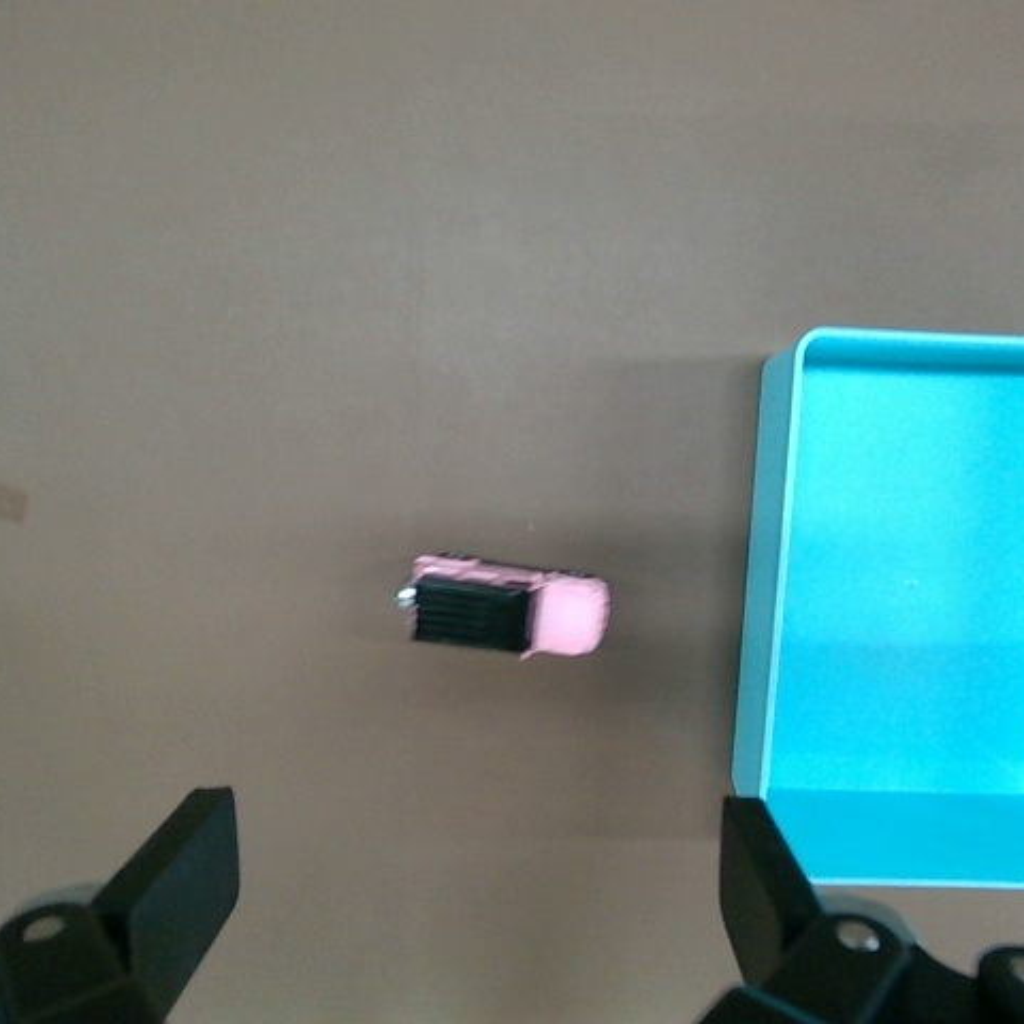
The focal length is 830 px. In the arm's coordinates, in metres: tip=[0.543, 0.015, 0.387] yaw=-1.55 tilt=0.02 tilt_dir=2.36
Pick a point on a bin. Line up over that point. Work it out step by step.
Bin: pixel (771, 600)
Spot straight below the gripper: (525, 530)
Gap right in the picture ≈ 0.143 m
Gap up in the picture ≈ -0.032 m
Picture right, in the arm's axes = (cos(yaw), sin(yaw)) = (cos(-1.55), sin(-1.55)) = (0.021, -1.000)
Picture up, in the arm's axes = (-sin(yaw), cos(yaw)) = (1.000, 0.021)
Move = gap right × picture right + gap up × picture up = 0.143 × (0.021, -1.000) + (-0.032) × (1.000, 0.021) = (-0.029, -0.144) m
Goal = tip + move = (0.543, 0.015) + (-0.029, -0.144) = (0.514, -0.129) m
Distance to move = √((-0.029)² + (-0.144)²) = 0.147 m
Lined up to begin with (within 0.02 m)? 0.147 ≥ 0.02, so no
